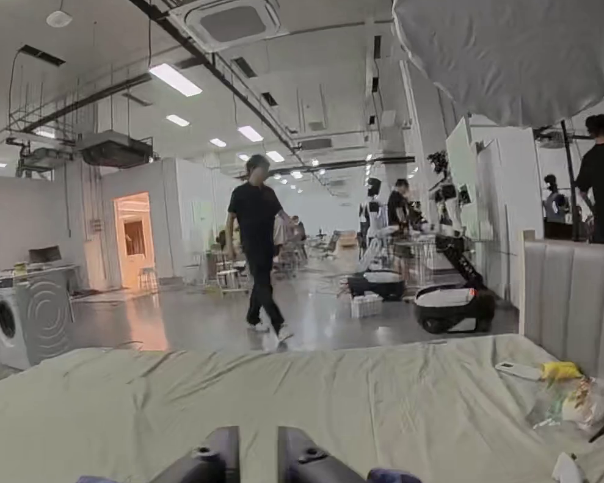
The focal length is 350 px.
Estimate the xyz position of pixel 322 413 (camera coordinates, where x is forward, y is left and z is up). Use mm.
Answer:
(747, -57, -401)

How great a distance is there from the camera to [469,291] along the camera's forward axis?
2672 millimetres

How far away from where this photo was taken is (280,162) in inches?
323.66

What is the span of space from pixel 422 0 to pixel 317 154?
7263 millimetres

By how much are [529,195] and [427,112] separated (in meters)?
3.814

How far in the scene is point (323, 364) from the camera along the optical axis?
1076 mm

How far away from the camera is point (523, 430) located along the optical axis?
544 millimetres

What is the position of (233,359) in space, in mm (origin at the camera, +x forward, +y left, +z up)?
(1175, 242, -422)

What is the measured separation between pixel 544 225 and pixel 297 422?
2.567 m

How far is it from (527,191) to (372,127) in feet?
19.237

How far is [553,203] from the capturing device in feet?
13.229

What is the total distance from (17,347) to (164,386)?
230.1cm

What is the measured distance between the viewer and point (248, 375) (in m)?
1.010

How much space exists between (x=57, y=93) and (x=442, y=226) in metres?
8.456

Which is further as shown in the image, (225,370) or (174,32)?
(174,32)

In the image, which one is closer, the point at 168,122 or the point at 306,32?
the point at 306,32

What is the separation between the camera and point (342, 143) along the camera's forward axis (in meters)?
8.188

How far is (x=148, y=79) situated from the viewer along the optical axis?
4855mm

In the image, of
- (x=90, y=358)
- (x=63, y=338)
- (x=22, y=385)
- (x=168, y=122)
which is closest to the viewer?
(x=22, y=385)

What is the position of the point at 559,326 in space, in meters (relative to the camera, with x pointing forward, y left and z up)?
(0.839, -0.780, -0.224)

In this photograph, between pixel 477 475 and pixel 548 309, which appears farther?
pixel 548 309

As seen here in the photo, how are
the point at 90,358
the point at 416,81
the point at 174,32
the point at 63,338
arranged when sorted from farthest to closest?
the point at 416,81 > the point at 174,32 > the point at 63,338 > the point at 90,358
